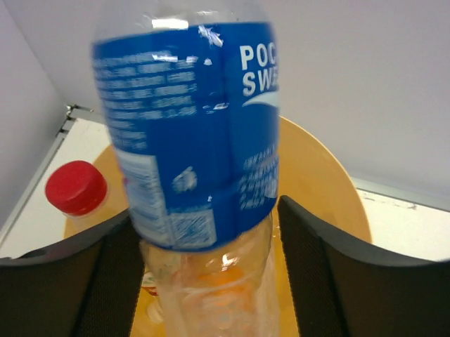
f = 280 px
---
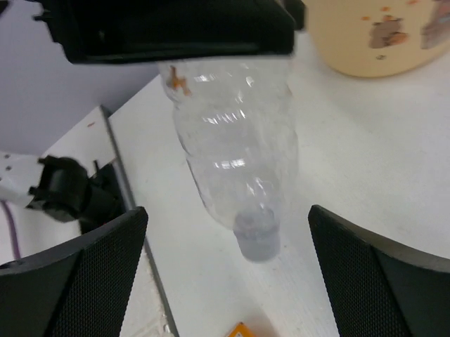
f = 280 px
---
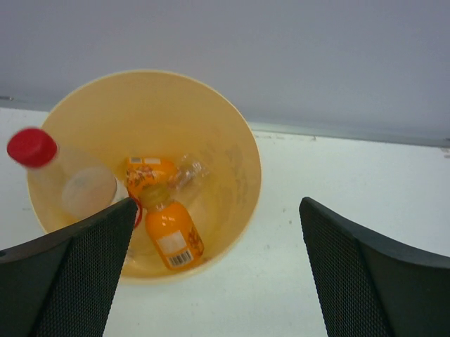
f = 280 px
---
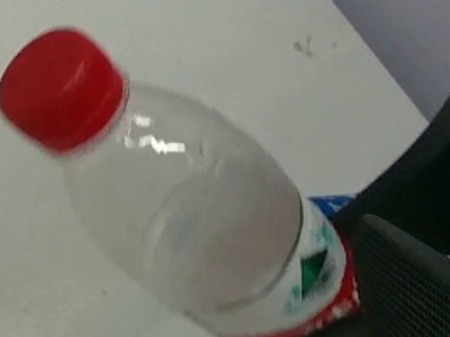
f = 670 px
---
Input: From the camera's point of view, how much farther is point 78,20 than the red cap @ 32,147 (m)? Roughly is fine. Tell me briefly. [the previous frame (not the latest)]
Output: 0.18 m behind.
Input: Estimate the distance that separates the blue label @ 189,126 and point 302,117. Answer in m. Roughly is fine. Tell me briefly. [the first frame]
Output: Roughly 0.37 m.
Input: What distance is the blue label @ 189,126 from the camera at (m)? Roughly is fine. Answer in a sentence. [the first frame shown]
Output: That's 0.08 m.
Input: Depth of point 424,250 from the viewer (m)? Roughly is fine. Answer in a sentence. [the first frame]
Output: I'd say 0.47 m.
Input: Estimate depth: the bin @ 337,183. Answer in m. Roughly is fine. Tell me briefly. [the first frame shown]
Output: Looks like 0.24 m.
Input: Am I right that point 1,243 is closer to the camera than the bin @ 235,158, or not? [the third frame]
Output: No.
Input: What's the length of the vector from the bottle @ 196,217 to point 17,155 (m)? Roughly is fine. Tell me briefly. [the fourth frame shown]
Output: Roughly 0.34 m.
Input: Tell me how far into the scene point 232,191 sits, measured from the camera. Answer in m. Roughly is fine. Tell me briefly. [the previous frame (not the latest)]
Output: About 0.40 m.
